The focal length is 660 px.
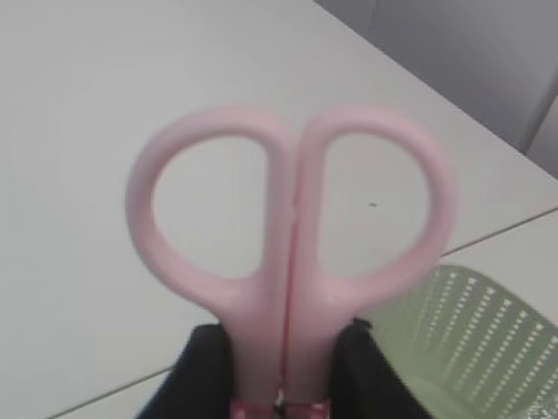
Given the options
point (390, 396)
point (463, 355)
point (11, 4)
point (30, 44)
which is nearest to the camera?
point (390, 396)

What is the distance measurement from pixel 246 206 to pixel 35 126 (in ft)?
0.655

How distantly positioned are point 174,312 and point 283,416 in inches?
13.51

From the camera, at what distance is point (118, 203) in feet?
1.716

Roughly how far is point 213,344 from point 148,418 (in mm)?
23

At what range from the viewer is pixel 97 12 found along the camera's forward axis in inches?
30.17

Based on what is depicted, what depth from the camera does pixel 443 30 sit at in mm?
860

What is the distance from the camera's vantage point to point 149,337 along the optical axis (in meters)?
0.428

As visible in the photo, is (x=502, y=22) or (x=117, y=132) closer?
(x=117, y=132)

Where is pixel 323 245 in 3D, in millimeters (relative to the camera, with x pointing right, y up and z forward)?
(36, -29, 536)

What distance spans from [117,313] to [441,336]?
21.3 cm

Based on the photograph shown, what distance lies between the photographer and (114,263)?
0.472m

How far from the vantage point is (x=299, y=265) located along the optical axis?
0.341 feet

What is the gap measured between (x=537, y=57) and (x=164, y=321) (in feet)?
1.736

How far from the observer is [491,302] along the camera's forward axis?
40.7cm

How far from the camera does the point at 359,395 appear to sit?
9.2 centimetres

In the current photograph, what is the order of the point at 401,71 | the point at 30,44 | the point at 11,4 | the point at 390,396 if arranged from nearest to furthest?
the point at 390,396 → the point at 30,44 → the point at 11,4 → the point at 401,71

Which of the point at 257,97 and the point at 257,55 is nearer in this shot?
the point at 257,97

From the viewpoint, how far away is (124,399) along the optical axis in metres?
0.390

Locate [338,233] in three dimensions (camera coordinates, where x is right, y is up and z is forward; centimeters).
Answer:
(4.9, -2.0, 55.1)

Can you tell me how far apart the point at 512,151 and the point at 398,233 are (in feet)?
0.729

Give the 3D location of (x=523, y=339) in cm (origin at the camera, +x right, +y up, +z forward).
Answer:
(14.6, -7.7, 40.0)

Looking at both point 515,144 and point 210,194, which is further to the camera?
point 515,144
